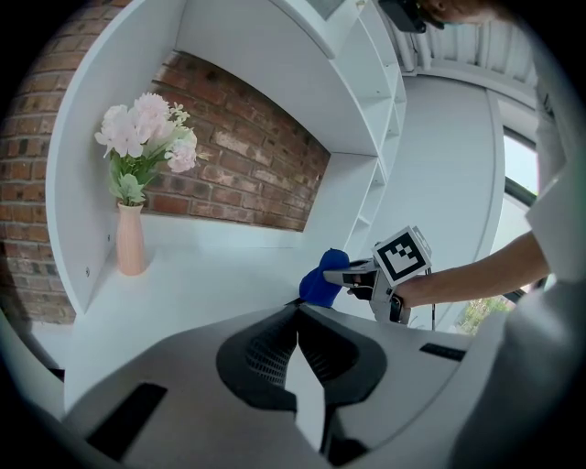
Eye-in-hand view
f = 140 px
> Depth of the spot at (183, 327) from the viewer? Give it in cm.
Approximately 14.7 cm.
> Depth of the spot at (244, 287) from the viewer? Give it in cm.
Approximately 29.2 cm.
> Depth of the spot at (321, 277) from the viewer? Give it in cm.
Approximately 29.3 cm.
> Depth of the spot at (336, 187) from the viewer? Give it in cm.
Approximately 58.3 cm.
